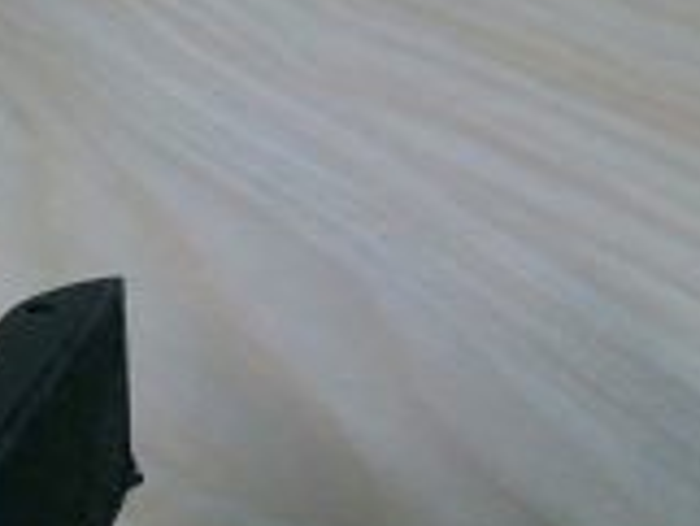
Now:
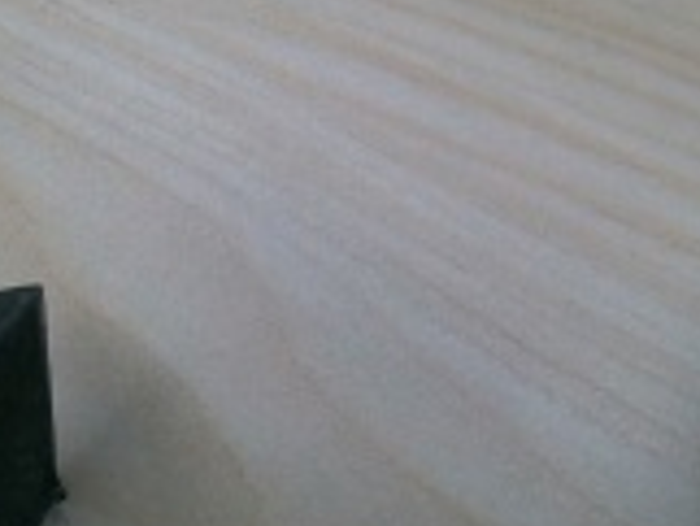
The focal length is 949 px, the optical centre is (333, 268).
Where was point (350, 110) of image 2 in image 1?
[459, 181]
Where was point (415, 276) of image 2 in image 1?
[511, 326]
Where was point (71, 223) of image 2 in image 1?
[231, 269]
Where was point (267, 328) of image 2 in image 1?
[390, 364]
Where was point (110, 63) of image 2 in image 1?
[260, 130]
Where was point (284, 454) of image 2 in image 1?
[403, 468]
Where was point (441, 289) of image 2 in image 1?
[532, 339]
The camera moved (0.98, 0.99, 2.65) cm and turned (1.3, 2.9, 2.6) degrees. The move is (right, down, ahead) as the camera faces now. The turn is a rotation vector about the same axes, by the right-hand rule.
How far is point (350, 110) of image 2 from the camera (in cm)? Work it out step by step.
In image 1: (459, 181)
Lens distortion: small
Without the rotation = (459, 181) rotated by (-1.3, -2.9, -2.6) degrees = (407, 199)
Parallax in y = 199 − 110 = 89 px
Pixels from centre = 199 − 268 = -69 px
Depth = (focal length × move down − pixels from centre × move ahead) / parallax = (949 × 0.99 − (-69) × 2.65) / 89 = (939.51 − (-182.85)) / 89 = 1122.36 / 89 = 12.6 cm
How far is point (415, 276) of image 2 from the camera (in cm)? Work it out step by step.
In image 1: (511, 326)
Lens distortion: small
Without the rotation = (511, 326) rotated by (-1.3, -2.9, -2.6) degrees = (465, 340)
Parallax in y = 340 − 276 = 64 px
Pixels from centre = 340 − 268 = 72 px
Depth = (focal length × move down − pixels from centre × move ahead) / parallax = (949 × 0.99 − 72 × 2.65) / 64 = (939.51 − 190.8) / 64 = 748.71 / 64 = 11.7 cm
